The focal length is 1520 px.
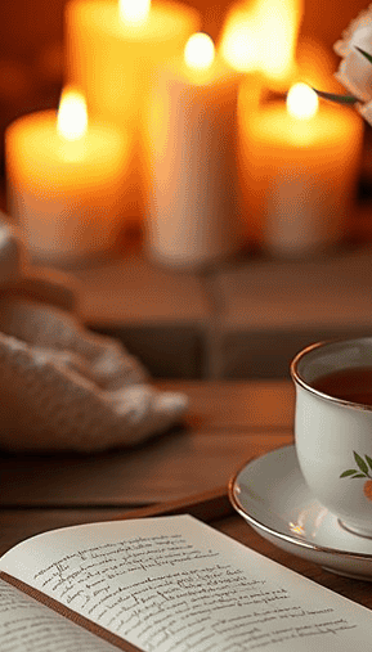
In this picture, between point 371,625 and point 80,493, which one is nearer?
point 371,625

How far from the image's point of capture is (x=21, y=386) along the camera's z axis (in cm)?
97

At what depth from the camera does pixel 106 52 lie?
1.62 meters

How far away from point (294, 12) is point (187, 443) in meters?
0.78

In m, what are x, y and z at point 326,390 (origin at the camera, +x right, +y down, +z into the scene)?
(0.08, 0.04, 0.85)

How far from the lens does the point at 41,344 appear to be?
109 centimetres

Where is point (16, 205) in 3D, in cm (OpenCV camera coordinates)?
(-18, -13, 159)

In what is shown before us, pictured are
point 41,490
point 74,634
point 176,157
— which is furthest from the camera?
point 176,157

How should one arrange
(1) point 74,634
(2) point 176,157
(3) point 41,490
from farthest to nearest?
(2) point 176,157 > (3) point 41,490 > (1) point 74,634

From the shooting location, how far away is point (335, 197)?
5.27ft

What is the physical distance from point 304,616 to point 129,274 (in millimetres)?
848

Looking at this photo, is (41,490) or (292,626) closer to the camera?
(292,626)

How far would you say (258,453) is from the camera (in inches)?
40.6

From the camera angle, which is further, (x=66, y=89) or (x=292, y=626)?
(x=66, y=89)

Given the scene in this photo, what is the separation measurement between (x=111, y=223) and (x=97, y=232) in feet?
0.07

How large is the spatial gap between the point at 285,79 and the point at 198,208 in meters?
0.21

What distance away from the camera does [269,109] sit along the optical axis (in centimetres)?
166

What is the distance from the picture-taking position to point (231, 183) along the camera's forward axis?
1.56 meters

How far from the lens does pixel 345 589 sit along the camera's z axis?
824 millimetres

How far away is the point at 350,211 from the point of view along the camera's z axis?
1.73m

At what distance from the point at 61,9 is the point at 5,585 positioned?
1168 mm

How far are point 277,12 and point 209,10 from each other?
0.50 feet

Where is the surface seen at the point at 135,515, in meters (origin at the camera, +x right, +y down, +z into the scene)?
(-0.03, 0.11, 0.90)
